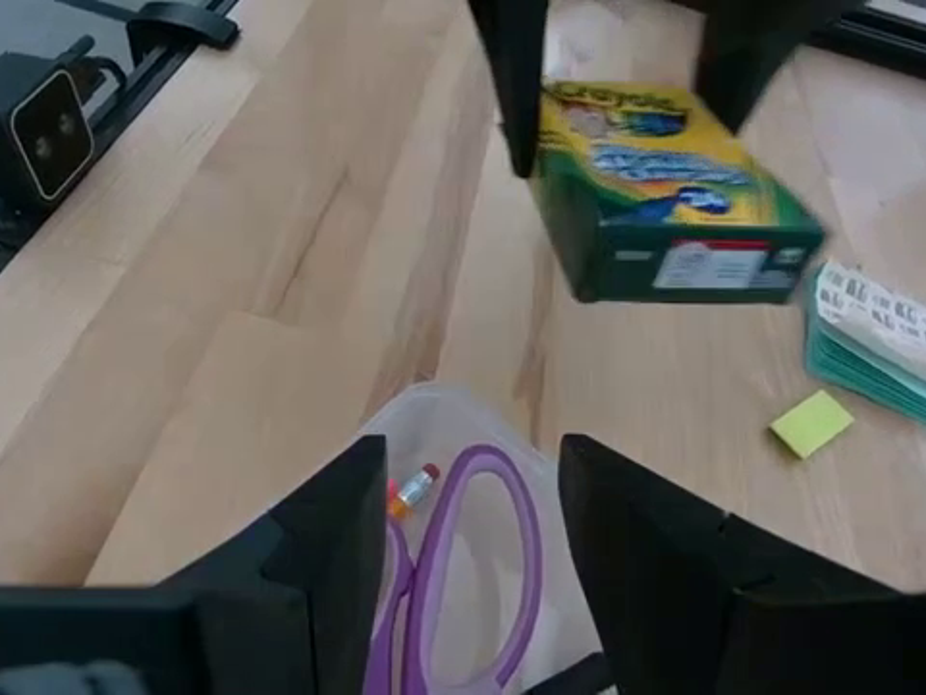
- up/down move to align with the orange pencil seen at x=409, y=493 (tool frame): Down 7.3 cm
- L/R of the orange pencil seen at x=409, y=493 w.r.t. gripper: Left
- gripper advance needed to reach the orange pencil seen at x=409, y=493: 9.9 cm
